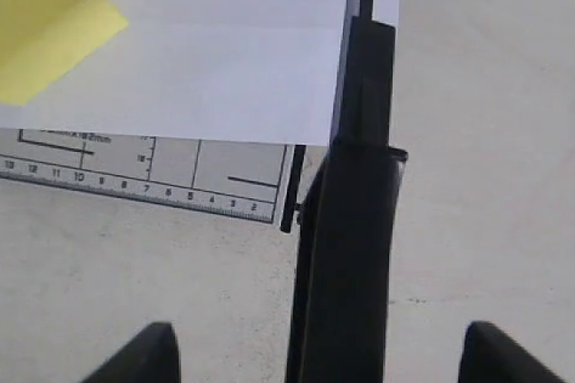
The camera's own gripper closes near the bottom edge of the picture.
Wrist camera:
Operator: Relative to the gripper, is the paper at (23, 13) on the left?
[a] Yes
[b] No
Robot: a
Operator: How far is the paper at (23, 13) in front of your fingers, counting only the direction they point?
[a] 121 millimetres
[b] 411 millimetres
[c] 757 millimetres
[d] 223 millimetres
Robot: a
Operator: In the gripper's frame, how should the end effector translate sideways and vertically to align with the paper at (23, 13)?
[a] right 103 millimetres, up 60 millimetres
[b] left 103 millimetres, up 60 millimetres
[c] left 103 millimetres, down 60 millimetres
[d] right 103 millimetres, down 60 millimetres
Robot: b
